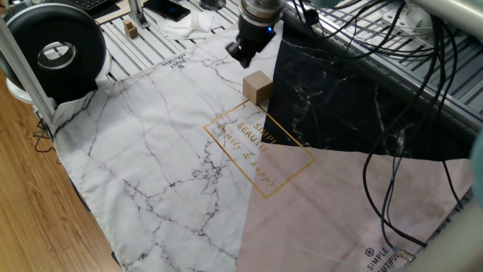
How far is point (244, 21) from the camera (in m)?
0.680
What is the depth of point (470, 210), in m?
0.307
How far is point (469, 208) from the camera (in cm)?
30.8
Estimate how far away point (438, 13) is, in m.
0.414
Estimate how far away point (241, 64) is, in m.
0.813
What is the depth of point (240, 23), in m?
0.696
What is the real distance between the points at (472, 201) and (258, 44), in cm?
54.4
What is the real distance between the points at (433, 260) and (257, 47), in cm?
54.0
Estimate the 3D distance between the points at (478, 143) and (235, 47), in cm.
54.9
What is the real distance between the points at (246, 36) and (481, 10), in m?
0.430
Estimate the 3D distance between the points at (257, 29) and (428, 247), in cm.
47.6
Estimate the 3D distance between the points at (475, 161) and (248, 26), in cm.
50.7
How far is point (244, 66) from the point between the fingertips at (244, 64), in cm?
1.4
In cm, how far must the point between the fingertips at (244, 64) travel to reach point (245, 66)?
1.7
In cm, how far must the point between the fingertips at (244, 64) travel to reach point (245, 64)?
2.0
